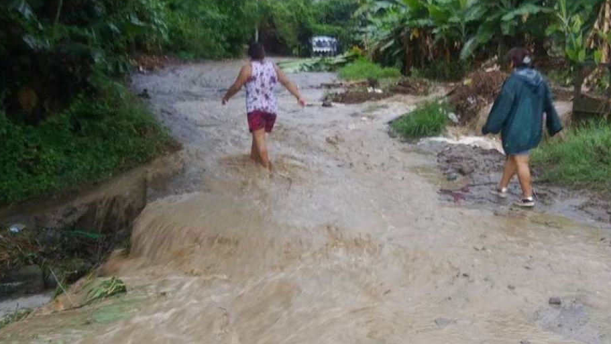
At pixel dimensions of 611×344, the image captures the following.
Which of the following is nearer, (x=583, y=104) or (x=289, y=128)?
(x=583, y=104)

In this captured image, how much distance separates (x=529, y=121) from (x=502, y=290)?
2.37 meters

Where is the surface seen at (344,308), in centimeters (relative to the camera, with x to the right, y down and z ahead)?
(26, 91, 430)

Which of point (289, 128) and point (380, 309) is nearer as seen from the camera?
point (380, 309)

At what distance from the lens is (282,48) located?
114ft

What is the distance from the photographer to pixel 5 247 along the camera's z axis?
636cm

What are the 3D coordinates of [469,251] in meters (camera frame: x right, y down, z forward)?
(1.34, 0.65, 5.22)

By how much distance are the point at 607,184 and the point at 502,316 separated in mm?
3622

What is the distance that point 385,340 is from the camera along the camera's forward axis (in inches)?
145

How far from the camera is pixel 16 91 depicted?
326 inches

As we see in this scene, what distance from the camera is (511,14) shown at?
41.2ft

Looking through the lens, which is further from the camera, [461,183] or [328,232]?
[461,183]

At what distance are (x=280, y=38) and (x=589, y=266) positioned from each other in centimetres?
3067

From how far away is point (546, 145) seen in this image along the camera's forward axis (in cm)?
832

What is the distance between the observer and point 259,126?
7.49 meters

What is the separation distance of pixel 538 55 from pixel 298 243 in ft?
32.8

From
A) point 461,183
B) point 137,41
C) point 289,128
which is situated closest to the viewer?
point 461,183

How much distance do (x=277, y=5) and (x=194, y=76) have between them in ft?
51.9

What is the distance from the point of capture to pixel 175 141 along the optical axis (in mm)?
9051

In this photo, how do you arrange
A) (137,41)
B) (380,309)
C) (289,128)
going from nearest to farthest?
(380,309)
(289,128)
(137,41)

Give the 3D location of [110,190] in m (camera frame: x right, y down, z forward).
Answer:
(-2.26, 0.22, 7.58)

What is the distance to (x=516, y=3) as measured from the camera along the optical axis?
13442mm

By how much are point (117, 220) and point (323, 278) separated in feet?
10.8
